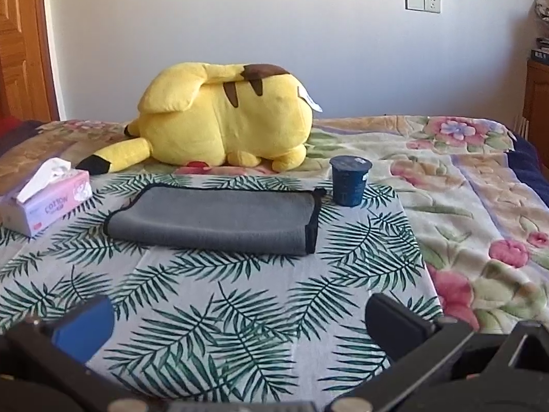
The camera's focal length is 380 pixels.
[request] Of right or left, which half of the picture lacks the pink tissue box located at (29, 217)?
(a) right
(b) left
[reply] (a) right
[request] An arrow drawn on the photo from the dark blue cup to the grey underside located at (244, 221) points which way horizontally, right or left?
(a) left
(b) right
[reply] (a) left
